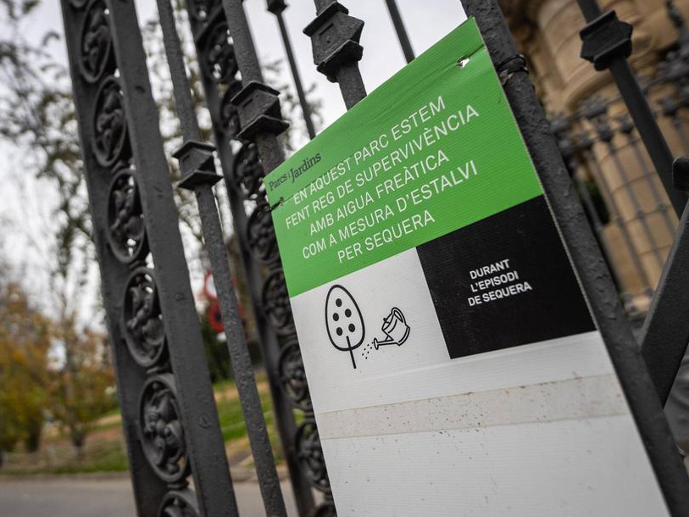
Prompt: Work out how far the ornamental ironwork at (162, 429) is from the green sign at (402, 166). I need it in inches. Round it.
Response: 21 inches

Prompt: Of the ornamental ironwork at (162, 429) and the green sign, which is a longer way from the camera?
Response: the ornamental ironwork

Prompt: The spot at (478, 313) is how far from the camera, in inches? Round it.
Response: 18 inches

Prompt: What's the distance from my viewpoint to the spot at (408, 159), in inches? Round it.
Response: 20 inches

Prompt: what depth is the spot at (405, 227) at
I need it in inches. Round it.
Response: 20 inches

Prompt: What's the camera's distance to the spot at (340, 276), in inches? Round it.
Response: 22 inches

